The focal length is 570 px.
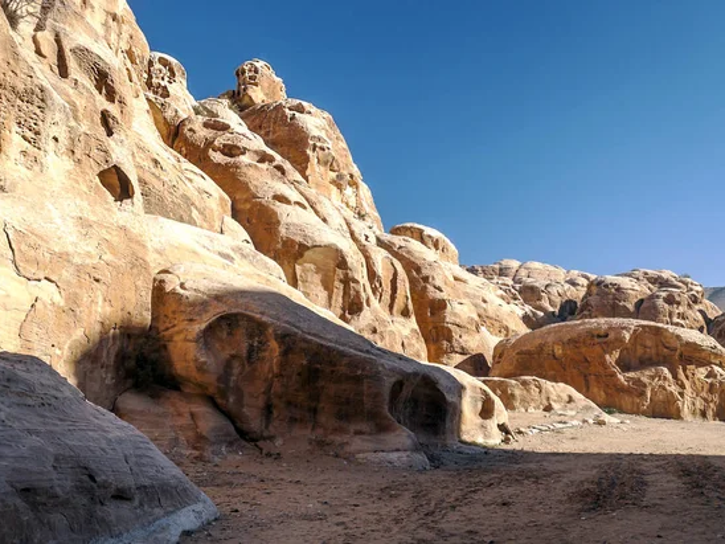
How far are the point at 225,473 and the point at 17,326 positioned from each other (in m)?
3.01

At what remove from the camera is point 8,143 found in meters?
7.64

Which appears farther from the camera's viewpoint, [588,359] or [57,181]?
[588,359]

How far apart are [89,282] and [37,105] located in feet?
8.60

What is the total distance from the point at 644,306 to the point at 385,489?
3516 centimetres

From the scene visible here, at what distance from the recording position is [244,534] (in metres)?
4.48

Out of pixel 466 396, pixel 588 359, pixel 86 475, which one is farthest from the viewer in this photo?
pixel 588 359

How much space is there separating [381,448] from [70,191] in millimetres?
5946

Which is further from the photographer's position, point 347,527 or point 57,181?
point 57,181

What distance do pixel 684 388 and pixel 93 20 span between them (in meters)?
21.9

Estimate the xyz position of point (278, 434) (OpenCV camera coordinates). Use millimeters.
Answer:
(-1273, 2468, 8613)

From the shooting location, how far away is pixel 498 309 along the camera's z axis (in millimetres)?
34574

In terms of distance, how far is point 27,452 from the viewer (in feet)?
11.0

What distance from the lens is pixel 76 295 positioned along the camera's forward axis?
775 cm

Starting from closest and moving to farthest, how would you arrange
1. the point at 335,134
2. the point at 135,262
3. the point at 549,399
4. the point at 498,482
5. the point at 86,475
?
the point at 86,475, the point at 498,482, the point at 135,262, the point at 549,399, the point at 335,134

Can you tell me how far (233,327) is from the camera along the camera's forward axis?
884cm

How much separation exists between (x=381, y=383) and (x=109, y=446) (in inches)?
213

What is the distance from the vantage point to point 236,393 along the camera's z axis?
8653 millimetres

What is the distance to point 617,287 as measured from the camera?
3994 centimetres

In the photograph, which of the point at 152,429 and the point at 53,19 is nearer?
the point at 152,429

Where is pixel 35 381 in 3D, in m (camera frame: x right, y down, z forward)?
(-2.36, 0.79, 4.11)

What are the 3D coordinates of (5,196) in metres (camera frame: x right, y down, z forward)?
(-4.49, -0.95, 7.20)

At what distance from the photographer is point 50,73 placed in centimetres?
955
